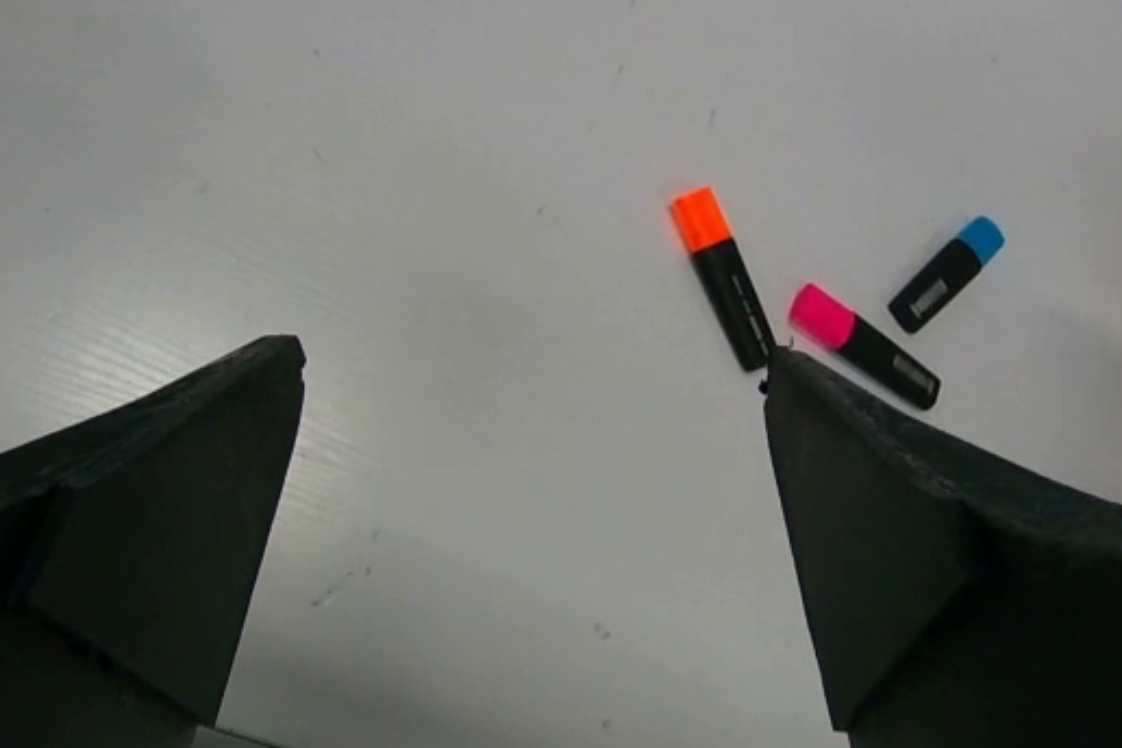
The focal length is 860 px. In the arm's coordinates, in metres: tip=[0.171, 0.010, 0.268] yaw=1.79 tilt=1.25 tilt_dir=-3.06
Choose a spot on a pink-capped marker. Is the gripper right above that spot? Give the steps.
Pink-capped marker: pixel (816, 312)
Going straight down, the gripper lands at: (330, 482)
Offset right in the image ~ 0.255 m
Offset up in the image ~ 0.103 m
Image right, in the arm's axes = (cos(yaw), sin(yaw)) = (cos(1.79), sin(1.79)) = (-0.217, 0.976)
Image up, in the arm's axes = (-sin(yaw), cos(yaw)) = (-0.976, -0.217)
Move = offset right * image right + offset up * image up = 0.255 * (-0.217, 0.976) + 0.103 * (-0.976, -0.217) = (-0.156, 0.227) m
Target = tip + move = (0.171, 0.010) + (-0.156, 0.227) = (0.015, 0.237) m
Distance to move = sqrt((-0.156)**2 + 0.227**2) = 0.275 m
Lined up (within 0.02 m)? 0.275 >= 0.02, so no
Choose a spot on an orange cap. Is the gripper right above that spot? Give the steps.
Orange cap: pixel (696, 214)
Going straight down, the gripper lands at: (330, 482)
Offset right in the image ~ 0.179 m
Offset up in the image ~ 0.150 m
Image right, in the arm's axes = (cos(yaw), sin(yaw)) = (cos(1.79), sin(1.79)) = (-0.217, 0.976)
Image up, in the arm's axes = (-sin(yaw), cos(yaw)) = (-0.976, -0.217)
Move = offset right * image right + offset up * image up = 0.179 * (-0.217, 0.976) + 0.150 * (-0.976, -0.217) = (-0.185, 0.142) m
Target = tip + move = (0.171, 0.010) + (-0.185, 0.142) = (-0.014, 0.152) m
Distance to move = sqrt((-0.185)**2 + 0.142**2) = 0.233 m
Lined up (within 0.02 m)? 0.233 >= 0.02, so no
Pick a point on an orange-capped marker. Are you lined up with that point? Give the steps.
Orange-capped marker: pixel (716, 257)
Going straight down, the gripper lands at: (330, 482)
Offset right in the image ~ 0.191 m
Offset up in the image ~ 0.126 m
Image right, in the arm's axes = (cos(yaw), sin(yaw)) = (cos(1.79), sin(1.79)) = (-0.217, 0.976)
Image up, in the arm's axes = (-sin(yaw), cos(yaw)) = (-0.976, -0.217)
Move = offset right * image right + offset up * image up = 0.191 * (-0.217, 0.976) + 0.126 * (-0.976, -0.217) = (-0.164, 0.159) m
Target = tip + move = (0.171, 0.010) + (-0.164, 0.159) = (0.007, 0.169) m
Distance to move = sqrt((-0.164)**2 + 0.159**2) = 0.228 m
Lined up (within 0.02 m)? 0.228 >= 0.02, so no
